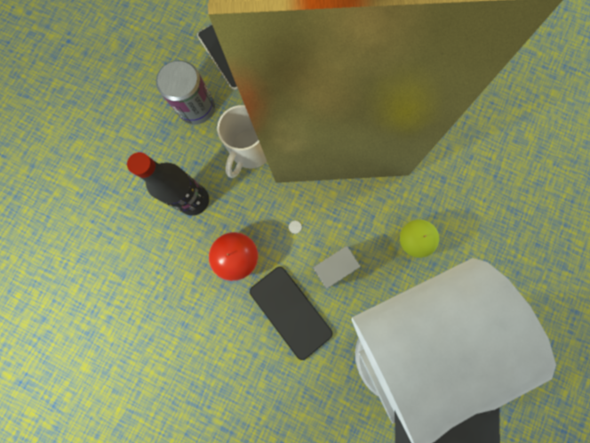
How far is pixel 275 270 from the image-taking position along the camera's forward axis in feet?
2.319

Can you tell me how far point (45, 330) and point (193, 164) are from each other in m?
0.387

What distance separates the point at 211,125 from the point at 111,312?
15.14 inches

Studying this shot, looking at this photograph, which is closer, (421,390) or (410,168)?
(421,390)

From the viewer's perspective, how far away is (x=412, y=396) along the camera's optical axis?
0.260 m

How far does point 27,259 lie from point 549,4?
84.9 centimetres

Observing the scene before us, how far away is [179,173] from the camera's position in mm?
598

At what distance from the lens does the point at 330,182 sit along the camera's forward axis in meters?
0.734

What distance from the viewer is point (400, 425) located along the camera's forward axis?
1.006 feet

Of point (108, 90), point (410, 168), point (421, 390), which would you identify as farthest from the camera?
point (108, 90)

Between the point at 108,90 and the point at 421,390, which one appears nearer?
the point at 421,390

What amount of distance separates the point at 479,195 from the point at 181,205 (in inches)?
21.06

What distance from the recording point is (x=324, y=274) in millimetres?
656

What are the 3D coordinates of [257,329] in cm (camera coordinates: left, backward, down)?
(6.6, -70.1, 18.9)

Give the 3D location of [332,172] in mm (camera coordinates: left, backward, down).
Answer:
(-67, -683, -87)

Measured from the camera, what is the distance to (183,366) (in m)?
0.699

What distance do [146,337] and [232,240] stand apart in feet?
0.782

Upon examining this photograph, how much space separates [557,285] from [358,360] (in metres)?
0.386

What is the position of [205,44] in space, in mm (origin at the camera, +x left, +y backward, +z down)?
(178, -782, -355)

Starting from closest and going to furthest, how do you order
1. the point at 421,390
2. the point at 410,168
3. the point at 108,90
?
1. the point at 421,390
2. the point at 410,168
3. the point at 108,90

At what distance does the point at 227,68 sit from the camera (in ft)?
2.531

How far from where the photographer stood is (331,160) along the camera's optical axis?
2.022 feet
